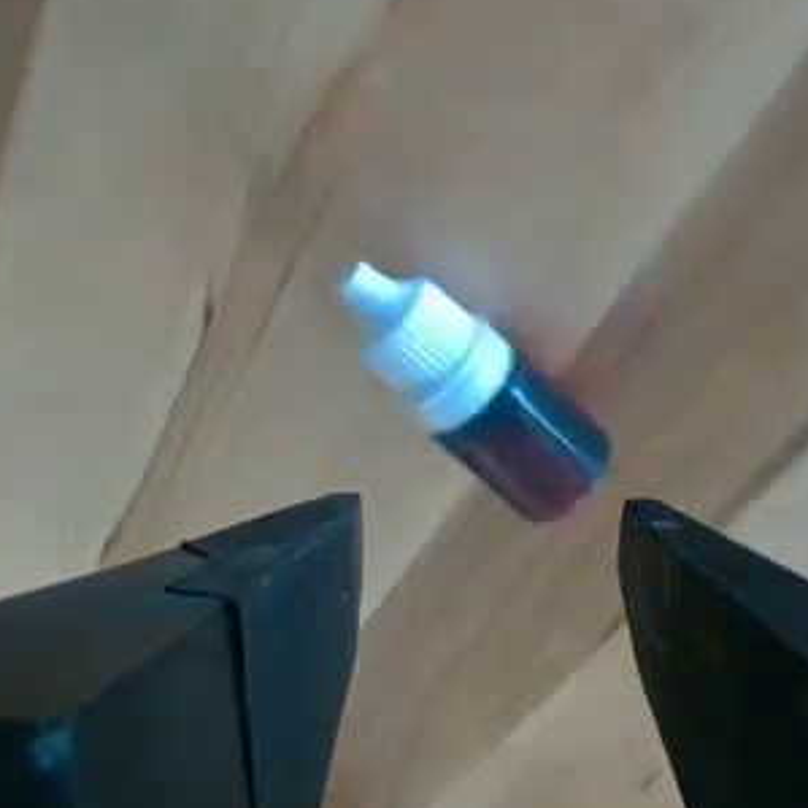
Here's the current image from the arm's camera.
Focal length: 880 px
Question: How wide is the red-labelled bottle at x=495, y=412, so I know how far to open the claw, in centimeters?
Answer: 1.6 centimeters, roughly.

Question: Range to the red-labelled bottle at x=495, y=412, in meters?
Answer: Maybe 0.123 meters.

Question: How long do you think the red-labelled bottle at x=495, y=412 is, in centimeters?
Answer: It comes to about 4.7 centimeters.

